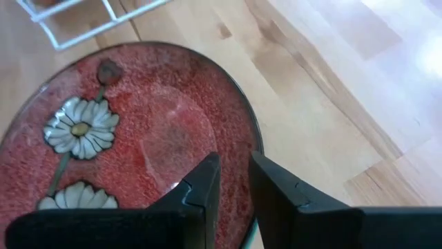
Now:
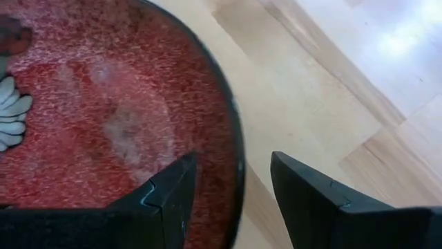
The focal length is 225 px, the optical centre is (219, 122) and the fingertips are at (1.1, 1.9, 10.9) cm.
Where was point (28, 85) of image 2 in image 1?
[117, 107]
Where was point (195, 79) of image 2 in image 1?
[233, 114]
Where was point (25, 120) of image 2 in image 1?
[114, 131]
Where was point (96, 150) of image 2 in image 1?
[160, 158]
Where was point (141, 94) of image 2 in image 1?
[194, 121]
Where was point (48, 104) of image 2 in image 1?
[129, 122]
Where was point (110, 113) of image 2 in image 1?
[172, 132]
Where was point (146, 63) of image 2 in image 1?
[198, 99]
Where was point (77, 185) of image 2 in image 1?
[146, 180]
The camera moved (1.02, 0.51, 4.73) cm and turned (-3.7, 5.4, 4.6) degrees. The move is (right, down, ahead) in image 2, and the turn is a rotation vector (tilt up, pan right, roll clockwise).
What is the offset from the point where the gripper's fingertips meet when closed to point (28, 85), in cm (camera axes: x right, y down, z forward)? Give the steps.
In image 1: (117, 107)
Lens distortion: small
Corrected for the turn = (117, 107) rotated by (3.7, -5.4, -4.6) degrees = (88, 101)
Shift in x = 88 - 28 = 60 px
Pixels from centre = 88 - 219 = -131 px
Depth = (focal length × move right - pixels from centre × move ahead) / shift = (225 × 1.02 - (-131) × 4.73) / 60 = (229.5 - (-619.63)) / 60 = 849.13 / 60 = 14.2 cm
Right of the camera ≈ -12.2 cm
Down from the camera ≈ -2.4 cm
Offset = (right, down, depth) - fingertips = (-12.2, -2.4, 14.2) - (1.1, 1.9, 10.9) = (-13.3, -4.3, 3.3) cm
Is that point where the fingertips would close? no
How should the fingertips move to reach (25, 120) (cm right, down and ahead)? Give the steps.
In image 1: (114, 131)
Lens distortion: small
Corrected for the turn = (114, 131) rotated by (3.7, -5.4, -4.6) degrees = (88, 126)
Shift in x = 88 - 25 = 63 px
Pixels from centre = 88 - 219 = -131 px
Depth = (focal length × move right - pixels from centre × move ahead) / shift = (225 × 1.02 - (-131) × 4.73) / 63 = (229.5 - (-619.63)) / 63 = 849.13 / 63 = 13.5 cm
Right of the camera ≈ -11.8 cm
Down from the camera ≈ -0.2 cm
Offset = (right, down, depth) - fingertips = (-11.8, -0.2, 13.5) - (1.1, 1.9, 10.9) = (-12.9, -2.1, 2.6) cm
Is that point where the fingertips would close? no
